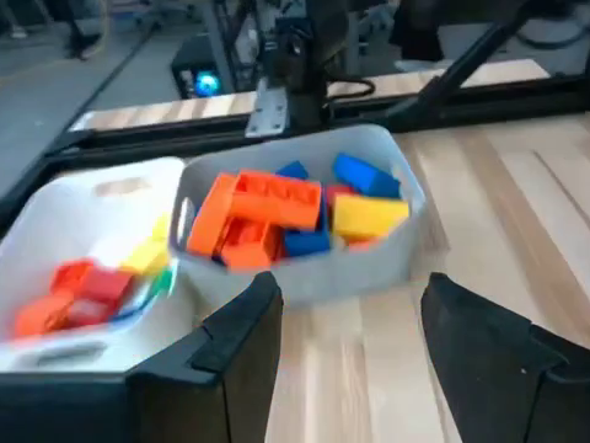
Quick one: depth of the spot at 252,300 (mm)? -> 86 mm
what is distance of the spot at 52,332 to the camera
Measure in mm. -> 310 mm
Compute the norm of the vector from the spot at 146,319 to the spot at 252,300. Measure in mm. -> 191 mm
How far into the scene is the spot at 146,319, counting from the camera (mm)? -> 252 mm
